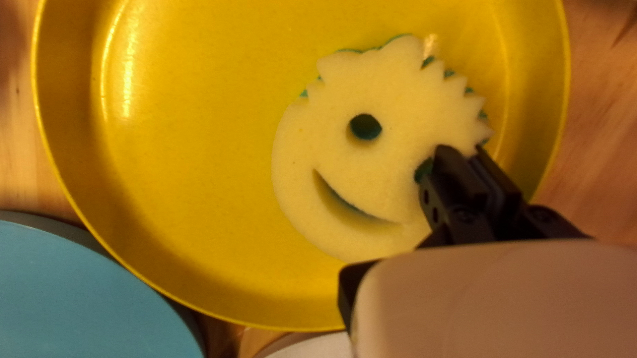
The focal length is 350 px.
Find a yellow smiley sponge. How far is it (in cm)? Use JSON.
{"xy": [383, 107], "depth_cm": 15.0}
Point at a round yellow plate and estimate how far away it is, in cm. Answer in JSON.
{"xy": [171, 77], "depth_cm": 18.0}
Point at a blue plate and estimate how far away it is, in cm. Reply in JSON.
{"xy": [80, 310], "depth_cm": 24.6}
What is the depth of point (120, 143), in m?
0.194
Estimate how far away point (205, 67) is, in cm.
17.7
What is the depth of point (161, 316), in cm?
24.7
